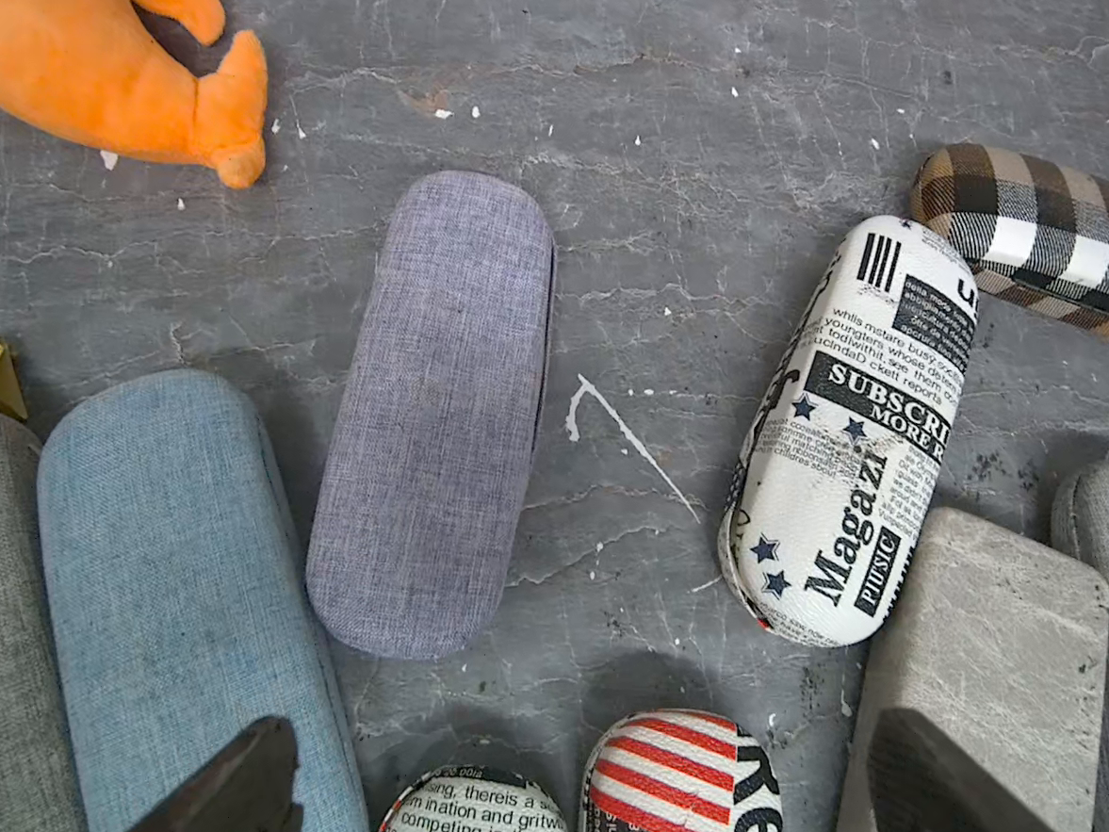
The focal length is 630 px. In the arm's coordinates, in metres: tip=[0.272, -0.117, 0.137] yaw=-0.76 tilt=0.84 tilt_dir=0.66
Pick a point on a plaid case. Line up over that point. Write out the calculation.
Plaid case: pixel (1076, 247)
Where the gripper would land: (525, 706)
Gap right in the picture ≈ 0.215 m
Gap up in the picture ≈ 0.160 m
Picture right, in the arm's axes = (cos(yaw), sin(yaw)) = (cos(-0.76), sin(-0.76)) = (0.725, -0.689)
Picture up, in the arm's axes = (-sin(yaw), cos(yaw)) = (0.689, 0.725)
Move = gap right × picture right + gap up × picture up = 0.215 × (0.725, -0.689) + 0.160 × (0.689, 0.725) = (0.266, -0.032) m
Target = tip + move = (0.272, -0.117) + (0.266, -0.032) = (0.538, -0.149) m
Distance to move = √(0.266² + (-0.032)²) = 0.268 m
Lined up before moving (within 0.02 m)? 0.268 ≥ 0.02, so no
